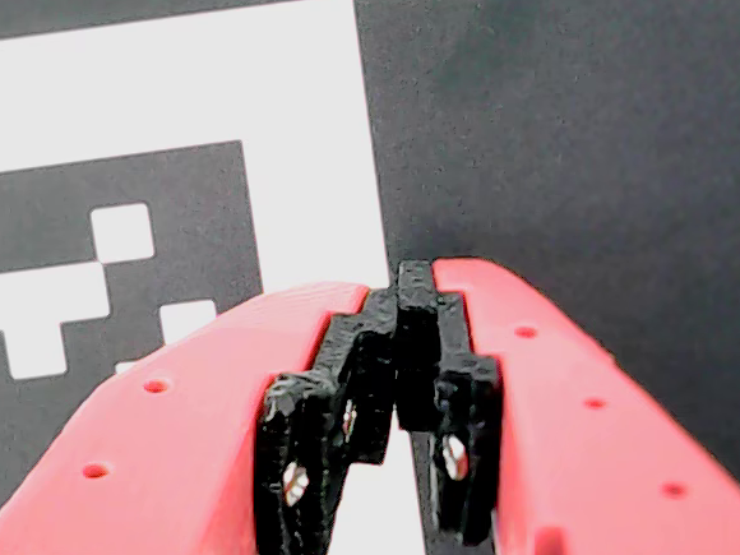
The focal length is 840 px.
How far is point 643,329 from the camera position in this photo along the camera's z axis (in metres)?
0.075

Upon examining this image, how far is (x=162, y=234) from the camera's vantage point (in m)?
0.077

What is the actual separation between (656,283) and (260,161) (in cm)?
3.8

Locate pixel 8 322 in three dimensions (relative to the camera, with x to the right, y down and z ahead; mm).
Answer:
(-34, 4, 78)

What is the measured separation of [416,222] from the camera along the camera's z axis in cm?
7.6

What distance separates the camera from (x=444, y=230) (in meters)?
0.076

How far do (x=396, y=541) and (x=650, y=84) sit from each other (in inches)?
1.91

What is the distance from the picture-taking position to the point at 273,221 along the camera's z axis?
7.7 cm

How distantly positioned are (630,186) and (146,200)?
4.4cm

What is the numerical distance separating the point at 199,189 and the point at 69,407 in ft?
0.080

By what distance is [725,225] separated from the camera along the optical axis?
73 mm

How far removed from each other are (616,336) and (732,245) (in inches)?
0.53

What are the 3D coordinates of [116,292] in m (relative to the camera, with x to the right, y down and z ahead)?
(-0.024, 0.001, 0.078)

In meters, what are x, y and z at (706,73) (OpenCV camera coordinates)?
(0.030, -0.018, 0.072)

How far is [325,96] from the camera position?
75 millimetres

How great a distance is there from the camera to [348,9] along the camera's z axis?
74 mm

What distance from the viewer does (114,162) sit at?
7.7cm
